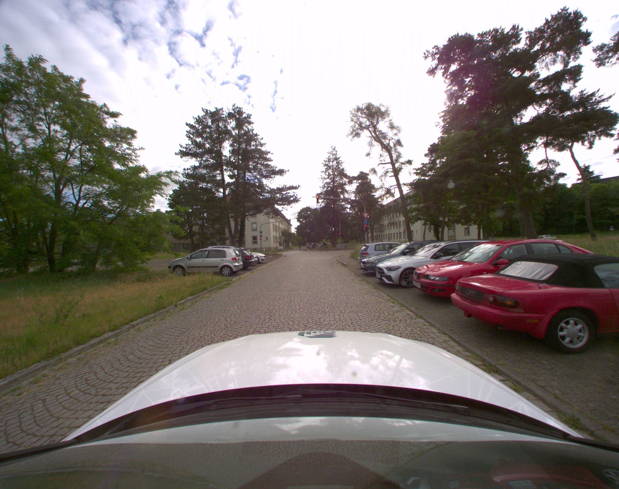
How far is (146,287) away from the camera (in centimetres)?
896

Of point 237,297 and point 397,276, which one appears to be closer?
point 237,297

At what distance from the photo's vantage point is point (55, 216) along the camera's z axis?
30.5 feet

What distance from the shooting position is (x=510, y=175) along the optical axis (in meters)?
12.2

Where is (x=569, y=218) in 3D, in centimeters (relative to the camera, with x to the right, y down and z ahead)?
(8740, -833, 7917)

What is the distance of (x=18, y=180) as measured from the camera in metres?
9.73

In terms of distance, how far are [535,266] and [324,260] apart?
18296 millimetres

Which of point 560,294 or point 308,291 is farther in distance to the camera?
point 308,291

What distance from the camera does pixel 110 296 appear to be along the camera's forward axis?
769 centimetres

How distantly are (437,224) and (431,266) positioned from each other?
1390 inches

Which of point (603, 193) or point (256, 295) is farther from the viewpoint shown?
point (603, 193)

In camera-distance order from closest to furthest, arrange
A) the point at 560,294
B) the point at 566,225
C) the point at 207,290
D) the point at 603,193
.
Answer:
the point at 560,294 < the point at 207,290 < the point at 603,193 < the point at 566,225

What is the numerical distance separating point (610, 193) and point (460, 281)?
346ft

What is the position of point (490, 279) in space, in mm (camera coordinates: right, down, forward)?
(2924, 596, 3834)

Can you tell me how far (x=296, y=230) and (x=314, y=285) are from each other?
2518 inches

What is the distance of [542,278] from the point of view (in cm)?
342

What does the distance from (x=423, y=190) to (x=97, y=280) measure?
17.1 meters

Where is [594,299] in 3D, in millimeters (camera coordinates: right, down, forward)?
(3715, 732, 3062)

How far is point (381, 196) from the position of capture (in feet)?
98.8

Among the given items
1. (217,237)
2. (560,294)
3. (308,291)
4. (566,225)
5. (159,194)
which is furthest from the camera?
(566,225)

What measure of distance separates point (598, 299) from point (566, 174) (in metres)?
12.7

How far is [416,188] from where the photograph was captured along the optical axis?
14.2 metres

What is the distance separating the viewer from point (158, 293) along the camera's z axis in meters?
6.80
